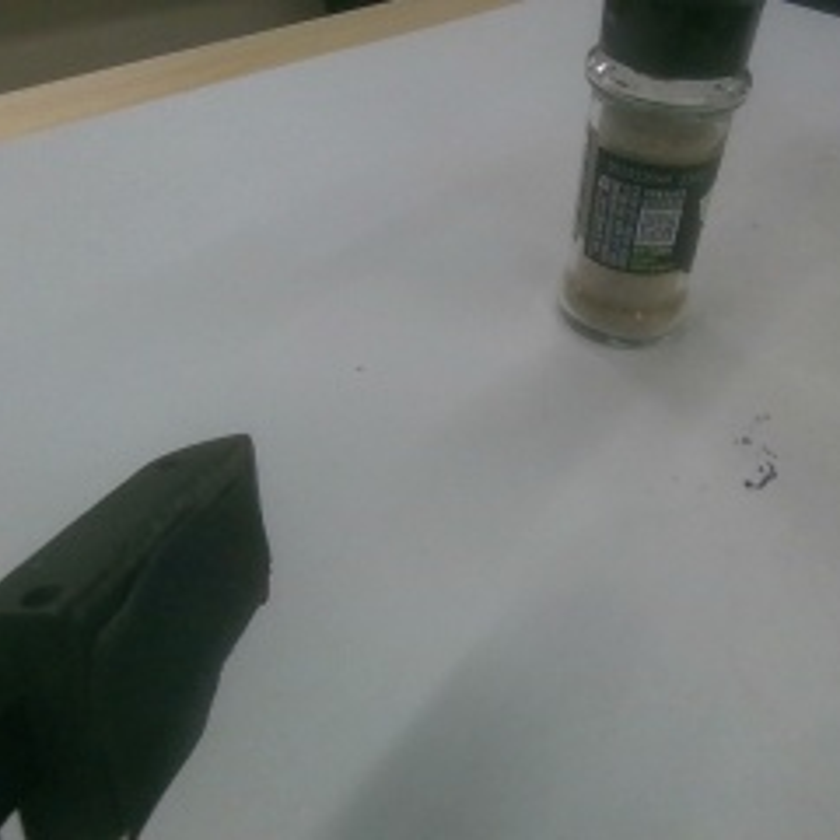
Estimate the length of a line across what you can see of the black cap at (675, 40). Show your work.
Actual size ≈ 3.4 cm
Opposite edges: (603, 40), (750, 40)
Apparent size = 750 - 603 = 147 px
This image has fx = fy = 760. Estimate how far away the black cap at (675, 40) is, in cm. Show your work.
Distance from the camera = focal length * actual size / apparent size = 760 * 3.4 / 147 = 17.6 cm
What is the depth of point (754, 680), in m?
0.16
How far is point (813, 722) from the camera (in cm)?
15.3
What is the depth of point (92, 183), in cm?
28.0
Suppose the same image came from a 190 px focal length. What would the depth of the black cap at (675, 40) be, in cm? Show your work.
Distance from the camera = focal length * actual size / apparent size = 190 * 3.4 / 147 = 4.4 cm
